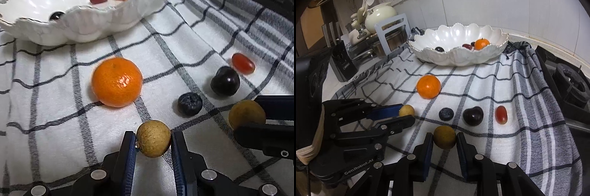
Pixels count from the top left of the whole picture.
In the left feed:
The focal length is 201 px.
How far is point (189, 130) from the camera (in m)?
0.161
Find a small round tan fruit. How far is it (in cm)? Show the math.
Position in the image: (154, 139)
Opposite edges: (153, 119), (153, 158)
Apparent size = 158 - 119 = 39 px
Real size ≈ 2.3 cm
Distance from the camera = focal length × real size / apparent size = 201 × 2.3 / 39 = 11.9 cm
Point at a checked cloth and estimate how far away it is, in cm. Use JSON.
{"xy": [41, 92], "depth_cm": 19.1}
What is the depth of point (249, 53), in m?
0.216
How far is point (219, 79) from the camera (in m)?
0.173
